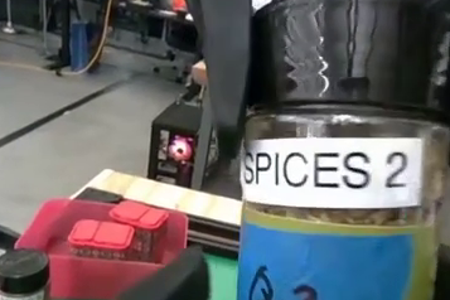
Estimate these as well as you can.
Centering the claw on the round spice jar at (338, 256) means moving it 0.0 inches to the right and 0.7 inches up.
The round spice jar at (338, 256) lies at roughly 3.0 inches from the camera.
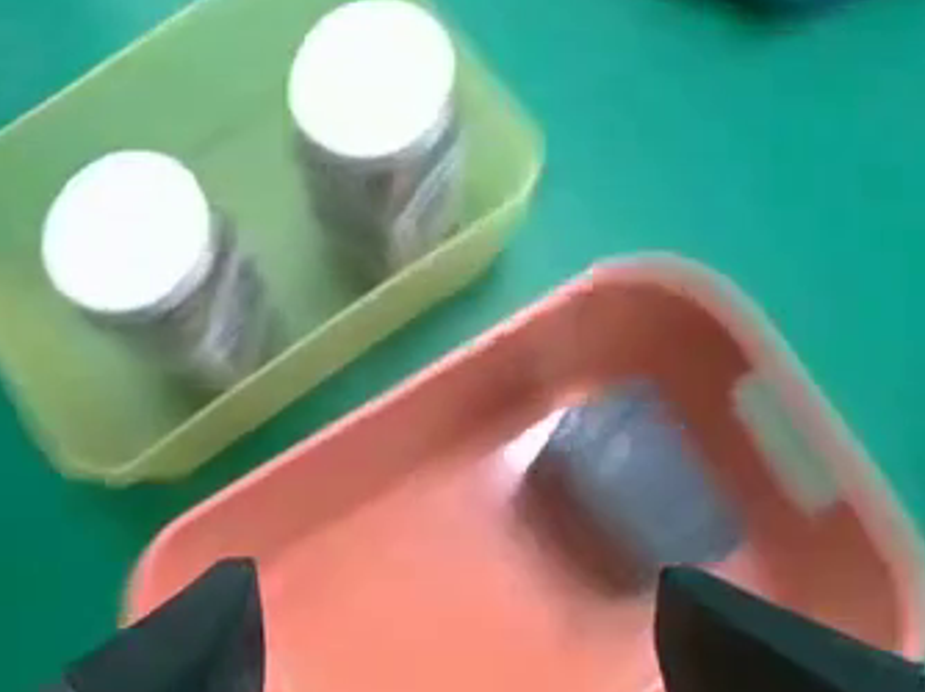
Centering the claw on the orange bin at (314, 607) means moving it 1.4 inches to the left and 4.7 inches down.
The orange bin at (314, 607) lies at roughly 13.2 inches from the camera.
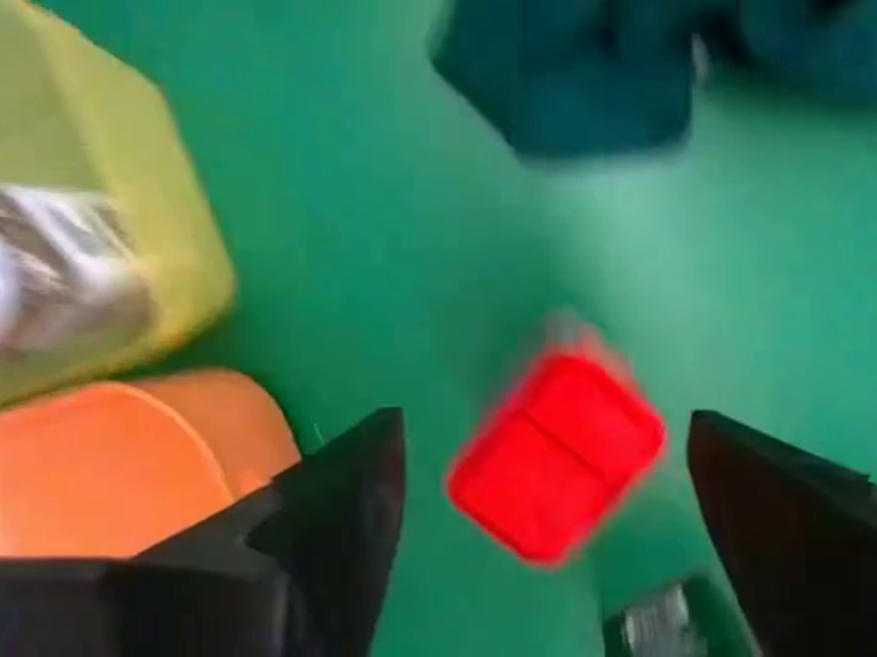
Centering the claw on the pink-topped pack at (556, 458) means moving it 0.4 inches to the right and 1.9 inches down.
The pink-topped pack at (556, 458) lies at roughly 7.4 inches from the camera.
